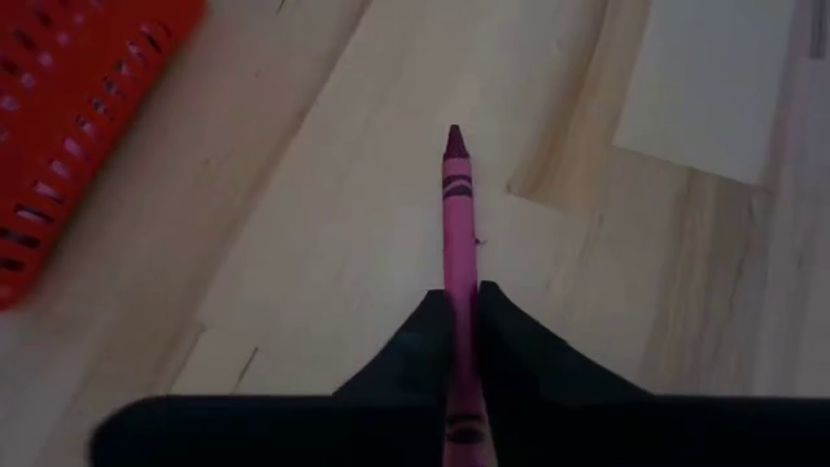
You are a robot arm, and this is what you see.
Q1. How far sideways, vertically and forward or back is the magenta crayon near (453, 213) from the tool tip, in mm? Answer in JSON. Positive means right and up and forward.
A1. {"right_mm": -3, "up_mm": 25, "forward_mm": 2}

